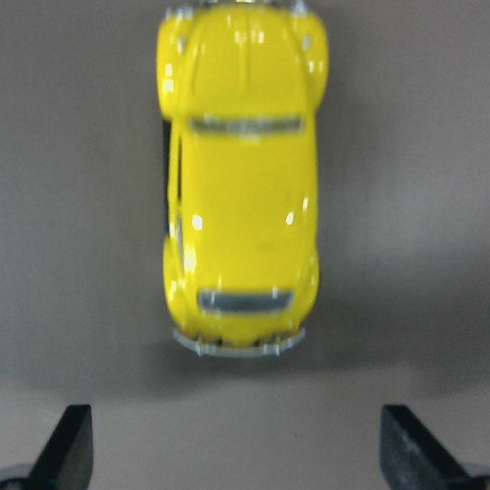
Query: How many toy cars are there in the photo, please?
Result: There is one toy car in the photo.
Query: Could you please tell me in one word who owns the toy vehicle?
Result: Unknown
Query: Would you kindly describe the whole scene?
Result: A shiny yellow toy car is seen from above on a plain grey surface. Two dark gripper fingers show at the lower left and lower right corners, and soft shadows fall across the surface.
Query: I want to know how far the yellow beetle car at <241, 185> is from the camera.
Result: 4.9 in.
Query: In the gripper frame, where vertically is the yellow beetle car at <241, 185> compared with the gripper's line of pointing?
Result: 3.0 in up.
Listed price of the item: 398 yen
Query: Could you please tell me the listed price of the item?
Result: The listed price is 398 yen.
